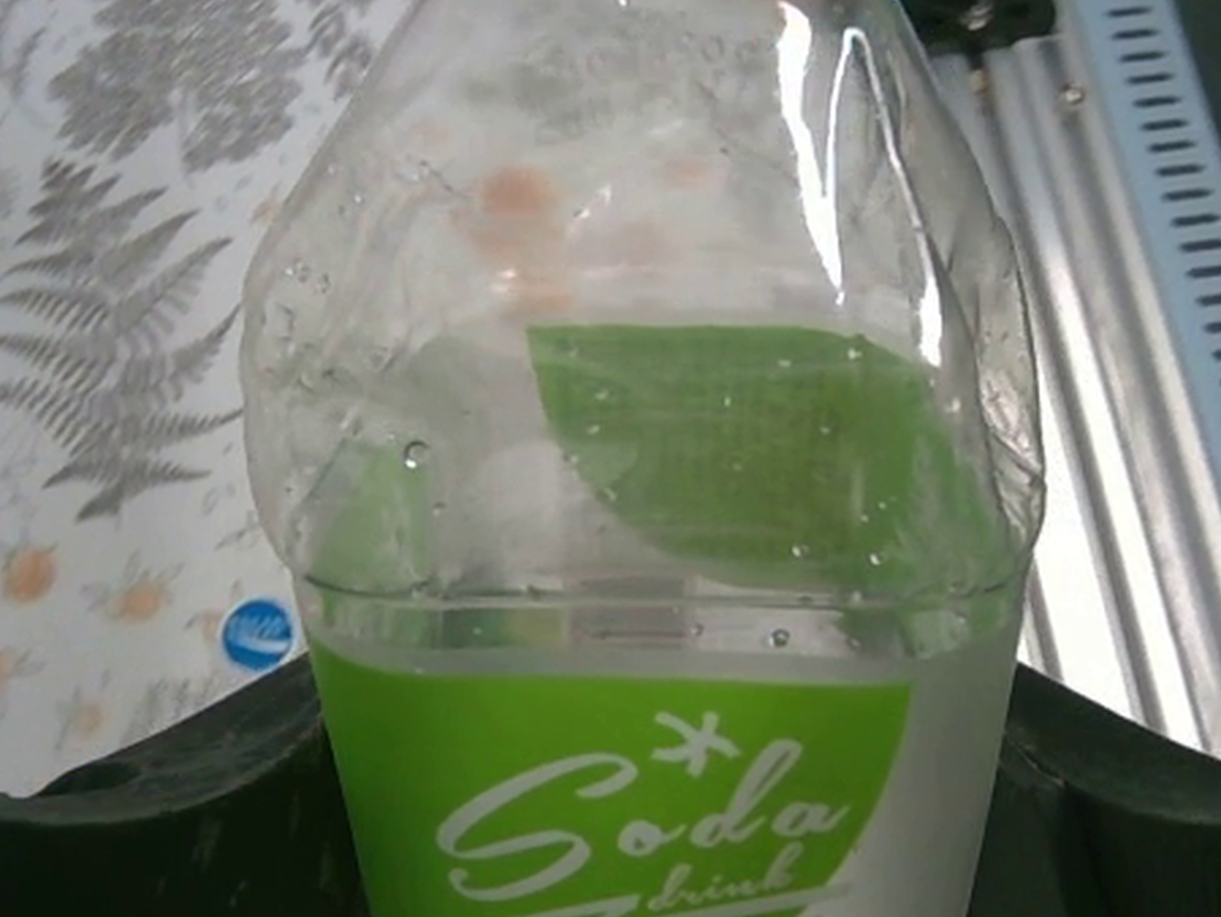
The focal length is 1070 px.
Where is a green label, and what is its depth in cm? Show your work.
Location: (590, 850)
Opposite edges: (363, 853), (842, 882)
Apparent span = sqrt((842 - 363)^2 + (882 - 853)^2) = 480 px
Actual span ≈ 3.5 cm
Depth = focal length * actual span / apparent span = 1070 * 3.5 / 480 = 7.8 cm
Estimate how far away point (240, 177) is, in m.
0.42
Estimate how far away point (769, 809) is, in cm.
7.0
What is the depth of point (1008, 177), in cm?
41.5
